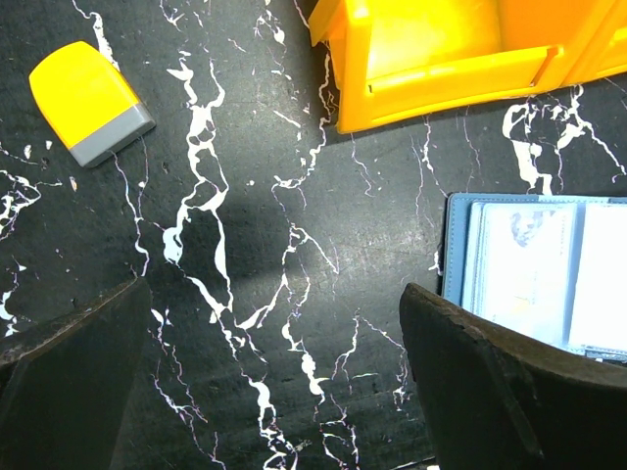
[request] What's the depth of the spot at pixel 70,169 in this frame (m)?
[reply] 0.222 metres
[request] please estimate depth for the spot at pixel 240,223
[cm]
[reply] 24.3 centimetres
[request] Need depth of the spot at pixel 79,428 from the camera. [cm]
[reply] 9.4 centimetres
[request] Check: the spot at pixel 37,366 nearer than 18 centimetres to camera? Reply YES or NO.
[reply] YES
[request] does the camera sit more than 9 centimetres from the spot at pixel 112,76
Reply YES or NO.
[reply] YES
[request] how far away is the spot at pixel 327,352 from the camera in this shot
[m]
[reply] 0.265 metres
